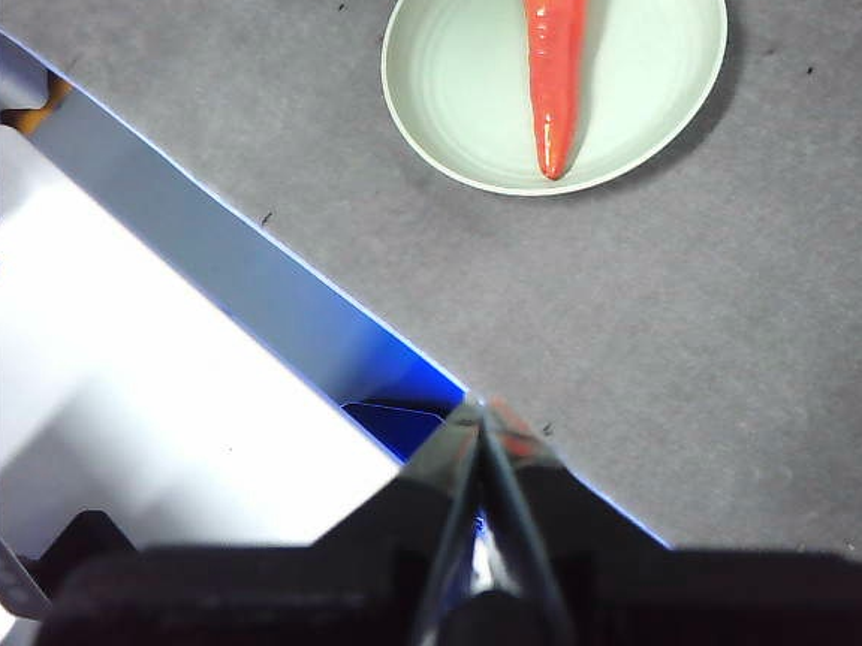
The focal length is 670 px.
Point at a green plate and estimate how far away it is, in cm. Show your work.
Location: (651, 39)
Opposite edges: (380, 67), (723, 57)
Size in the image = sqrt((723 - 380)**2 + (67 - 57)**2) = 343 px
Real size ~ 19.5 cm
Depth = focal length * real size / size in the image = 670 * 19.5 / 343 = 38.1 cm
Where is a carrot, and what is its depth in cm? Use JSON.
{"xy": [557, 45], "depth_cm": 37.7}
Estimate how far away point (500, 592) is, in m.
0.08
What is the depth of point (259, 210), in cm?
42.2
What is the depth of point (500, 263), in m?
0.38
